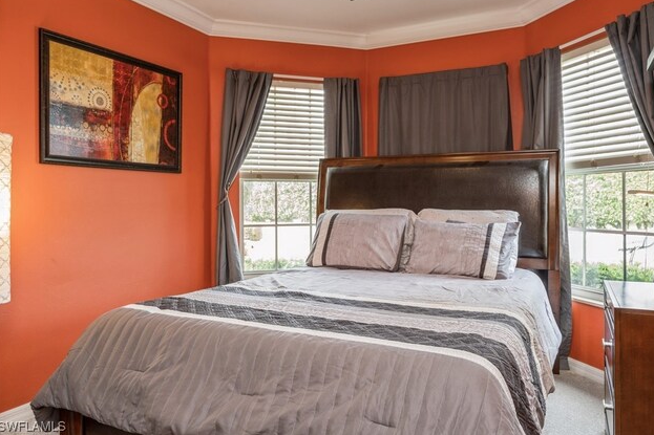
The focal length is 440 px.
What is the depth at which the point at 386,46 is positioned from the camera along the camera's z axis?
160 inches

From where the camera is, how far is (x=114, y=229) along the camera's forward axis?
10.0 feet

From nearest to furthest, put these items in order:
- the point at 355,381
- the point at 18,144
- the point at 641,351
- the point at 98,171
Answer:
the point at 355,381
the point at 641,351
the point at 18,144
the point at 98,171

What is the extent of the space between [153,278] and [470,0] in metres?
3.23

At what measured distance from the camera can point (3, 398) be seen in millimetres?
2446

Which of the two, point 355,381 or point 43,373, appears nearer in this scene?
point 355,381

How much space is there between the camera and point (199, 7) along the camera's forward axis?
3500mm

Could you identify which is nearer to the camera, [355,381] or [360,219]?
[355,381]

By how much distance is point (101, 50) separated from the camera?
2.92m

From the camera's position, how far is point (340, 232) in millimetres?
3109

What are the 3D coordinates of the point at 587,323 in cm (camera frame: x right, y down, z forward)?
(181, 74, 308)

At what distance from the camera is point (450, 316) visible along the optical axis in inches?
67.8

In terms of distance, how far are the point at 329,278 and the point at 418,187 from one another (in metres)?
1.31

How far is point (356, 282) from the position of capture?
8.11 ft

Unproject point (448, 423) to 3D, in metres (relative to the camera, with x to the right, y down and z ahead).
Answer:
(0.32, 0.55, 1.18)

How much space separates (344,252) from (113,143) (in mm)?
1744

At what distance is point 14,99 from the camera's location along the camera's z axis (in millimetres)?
2479

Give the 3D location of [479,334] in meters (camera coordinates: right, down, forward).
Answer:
(0.51, 0.40, 1.49)

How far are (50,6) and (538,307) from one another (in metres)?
3.24

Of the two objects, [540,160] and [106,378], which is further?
[540,160]

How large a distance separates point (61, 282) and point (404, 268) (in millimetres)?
2150

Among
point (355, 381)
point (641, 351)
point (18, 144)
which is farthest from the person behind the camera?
point (18, 144)

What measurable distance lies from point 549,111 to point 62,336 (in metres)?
3.62
